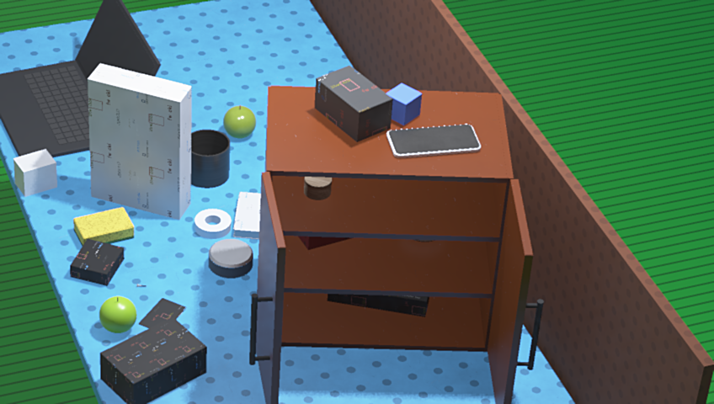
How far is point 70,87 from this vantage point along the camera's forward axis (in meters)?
4.194

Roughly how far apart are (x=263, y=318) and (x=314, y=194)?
24.2 cm

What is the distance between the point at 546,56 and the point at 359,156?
2.461 m

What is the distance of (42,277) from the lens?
191.89 inches

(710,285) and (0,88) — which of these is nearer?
(0,88)

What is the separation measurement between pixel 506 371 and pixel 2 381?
159.9 cm

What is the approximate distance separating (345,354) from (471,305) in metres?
0.275

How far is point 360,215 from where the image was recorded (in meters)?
3.491

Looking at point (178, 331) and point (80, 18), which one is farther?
point (80, 18)

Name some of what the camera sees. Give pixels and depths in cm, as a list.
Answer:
- box [140, 140]: 379.5 cm

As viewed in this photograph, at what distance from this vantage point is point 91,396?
4556 mm

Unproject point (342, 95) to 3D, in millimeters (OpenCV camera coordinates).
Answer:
(-26, -185, 3436)

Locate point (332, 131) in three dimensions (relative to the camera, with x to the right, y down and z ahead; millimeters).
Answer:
(-43, -123, 3461)

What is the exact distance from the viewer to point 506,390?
134.20 inches

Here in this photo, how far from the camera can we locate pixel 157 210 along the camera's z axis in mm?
3886

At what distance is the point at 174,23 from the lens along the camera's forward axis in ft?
14.547

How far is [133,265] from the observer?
376.5cm

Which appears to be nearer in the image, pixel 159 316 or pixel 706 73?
pixel 159 316
